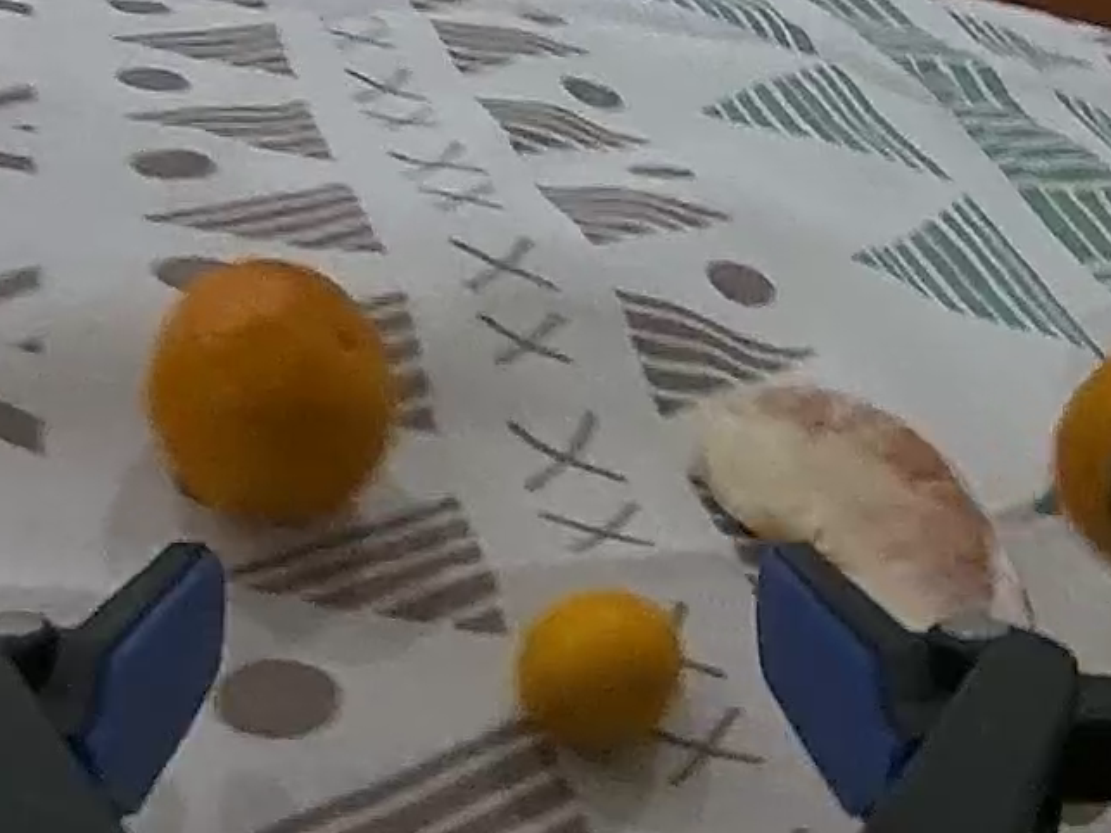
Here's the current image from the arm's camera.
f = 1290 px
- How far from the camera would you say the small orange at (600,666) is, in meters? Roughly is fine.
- Around 0.18 meters.
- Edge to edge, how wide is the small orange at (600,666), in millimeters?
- Around 24 millimeters.
